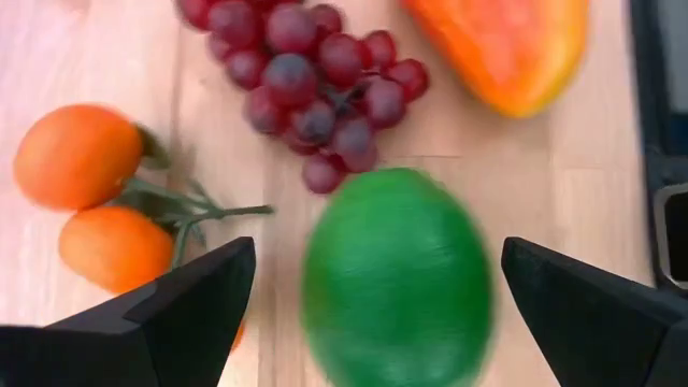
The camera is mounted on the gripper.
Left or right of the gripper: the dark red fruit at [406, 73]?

right

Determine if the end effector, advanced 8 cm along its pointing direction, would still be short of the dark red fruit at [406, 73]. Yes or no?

no

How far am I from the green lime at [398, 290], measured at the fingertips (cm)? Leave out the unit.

1.2

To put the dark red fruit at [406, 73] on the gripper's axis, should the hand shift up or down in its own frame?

up

